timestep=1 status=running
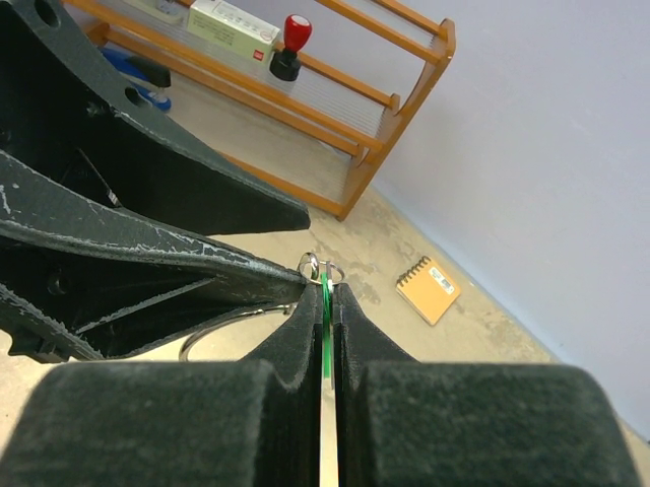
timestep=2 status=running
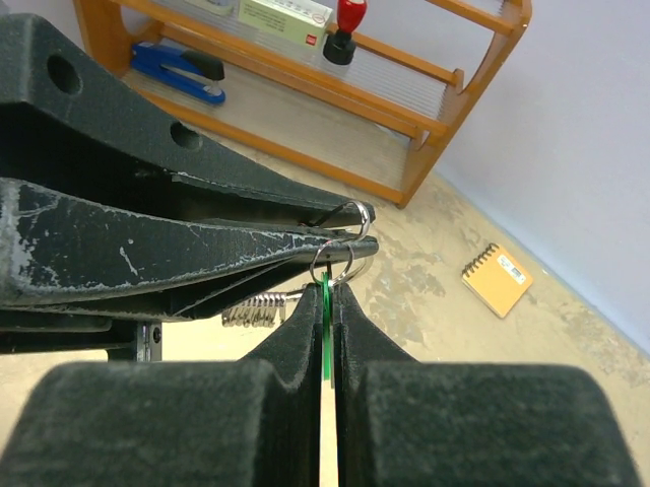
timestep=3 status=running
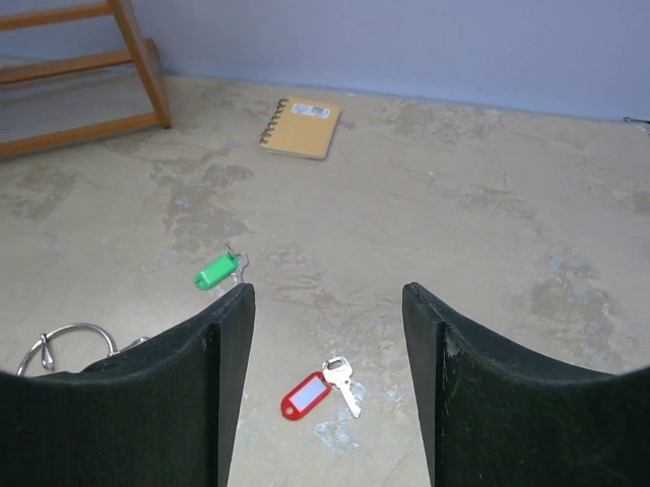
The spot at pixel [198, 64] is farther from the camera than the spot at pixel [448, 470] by 0.529 metres.
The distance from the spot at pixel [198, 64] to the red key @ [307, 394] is 0.536 metres.
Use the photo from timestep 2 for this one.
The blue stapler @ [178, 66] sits 0.607 metres from the camera.
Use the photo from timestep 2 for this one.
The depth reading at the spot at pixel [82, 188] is 0.100 metres.
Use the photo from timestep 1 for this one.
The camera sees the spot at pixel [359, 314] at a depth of 0.110 metres.
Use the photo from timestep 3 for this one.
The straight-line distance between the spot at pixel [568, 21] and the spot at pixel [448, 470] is 0.578 metres.
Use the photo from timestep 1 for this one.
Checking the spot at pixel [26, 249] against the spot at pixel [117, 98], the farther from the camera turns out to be the spot at pixel [117, 98].
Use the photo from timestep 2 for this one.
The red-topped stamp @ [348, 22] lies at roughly 0.485 metres from the camera.
